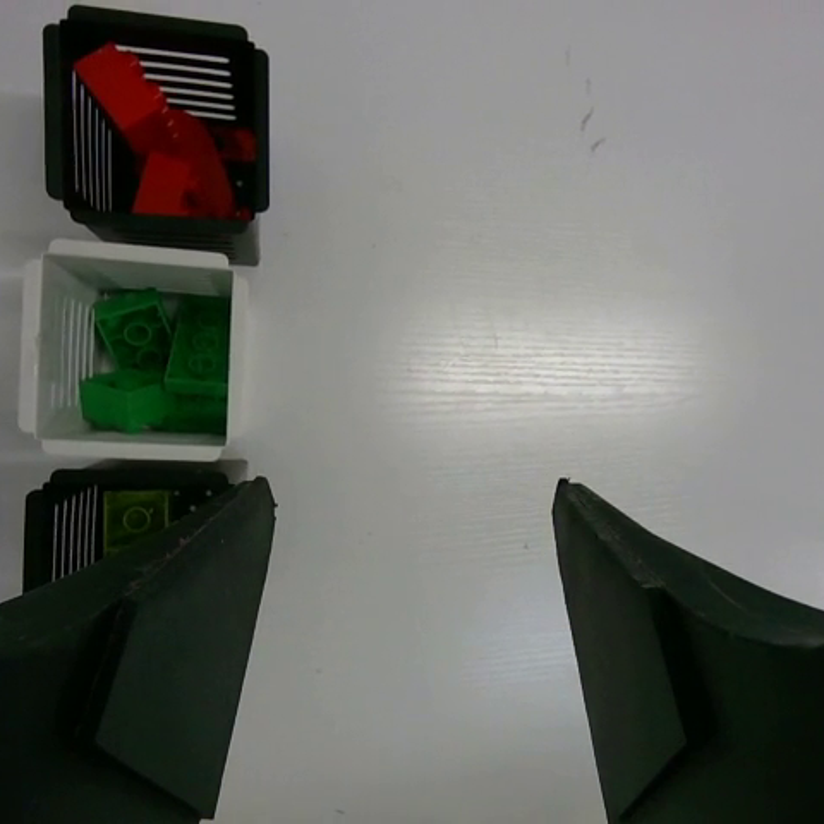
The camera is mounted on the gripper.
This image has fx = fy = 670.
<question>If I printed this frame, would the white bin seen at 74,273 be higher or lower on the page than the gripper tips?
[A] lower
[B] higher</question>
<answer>B</answer>
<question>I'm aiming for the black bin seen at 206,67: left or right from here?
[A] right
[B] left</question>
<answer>B</answer>
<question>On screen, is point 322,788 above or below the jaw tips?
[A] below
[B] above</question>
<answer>A</answer>
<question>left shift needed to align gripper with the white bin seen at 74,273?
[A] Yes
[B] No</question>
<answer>A</answer>
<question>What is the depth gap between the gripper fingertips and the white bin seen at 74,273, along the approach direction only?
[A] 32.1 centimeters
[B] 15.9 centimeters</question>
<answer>B</answer>
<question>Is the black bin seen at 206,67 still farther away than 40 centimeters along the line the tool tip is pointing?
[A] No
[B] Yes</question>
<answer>A</answer>
